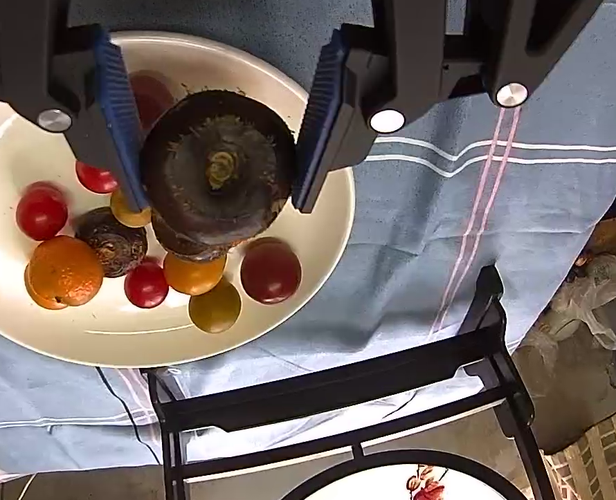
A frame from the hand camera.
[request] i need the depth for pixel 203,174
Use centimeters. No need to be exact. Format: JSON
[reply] {"estimate_cm": 10}
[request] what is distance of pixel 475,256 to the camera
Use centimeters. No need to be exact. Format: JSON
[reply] {"estimate_cm": 37}
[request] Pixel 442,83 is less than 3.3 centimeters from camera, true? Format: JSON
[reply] {"estimate": false}
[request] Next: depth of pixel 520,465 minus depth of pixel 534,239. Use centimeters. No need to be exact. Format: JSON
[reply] {"estimate_cm": 63}
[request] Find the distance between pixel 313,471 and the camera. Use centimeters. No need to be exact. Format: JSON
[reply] {"estimate_cm": 97}
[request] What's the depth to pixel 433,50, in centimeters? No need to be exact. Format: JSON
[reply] {"estimate_cm": 7}
